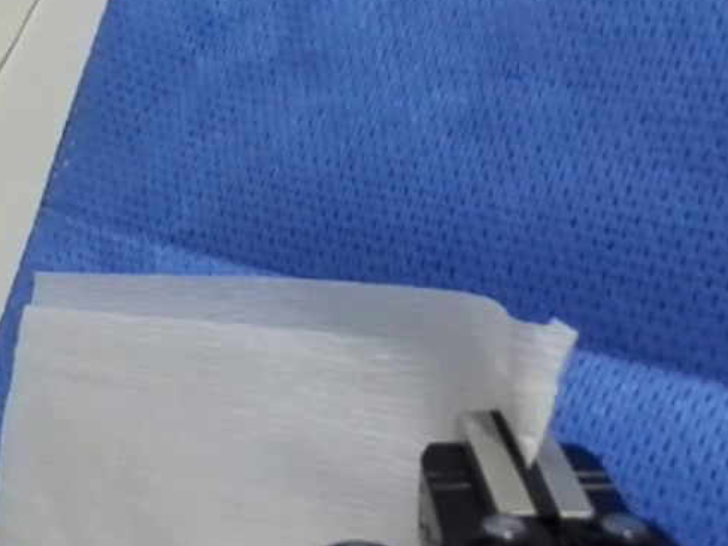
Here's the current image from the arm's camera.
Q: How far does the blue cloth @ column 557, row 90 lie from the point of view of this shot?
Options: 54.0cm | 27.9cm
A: 27.9cm
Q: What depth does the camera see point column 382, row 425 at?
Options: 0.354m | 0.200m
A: 0.200m
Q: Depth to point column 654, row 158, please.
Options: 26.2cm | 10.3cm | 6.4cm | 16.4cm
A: 26.2cm
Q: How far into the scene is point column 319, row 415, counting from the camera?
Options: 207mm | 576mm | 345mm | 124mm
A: 207mm
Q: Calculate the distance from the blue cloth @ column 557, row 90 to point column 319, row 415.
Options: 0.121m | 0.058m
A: 0.121m
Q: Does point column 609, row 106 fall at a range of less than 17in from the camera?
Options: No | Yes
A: Yes
